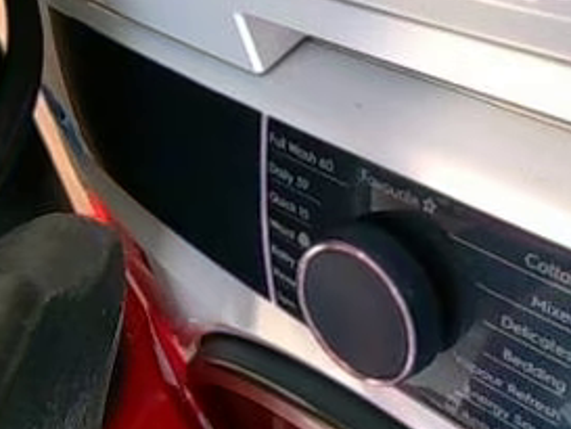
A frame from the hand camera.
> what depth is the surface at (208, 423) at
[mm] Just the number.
466
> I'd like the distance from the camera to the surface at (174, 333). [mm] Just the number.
458
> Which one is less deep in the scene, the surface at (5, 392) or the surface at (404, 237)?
surface at (5, 392)
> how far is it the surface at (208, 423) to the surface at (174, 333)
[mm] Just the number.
55
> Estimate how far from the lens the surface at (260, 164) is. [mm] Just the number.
283
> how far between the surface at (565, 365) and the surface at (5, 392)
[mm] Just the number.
178
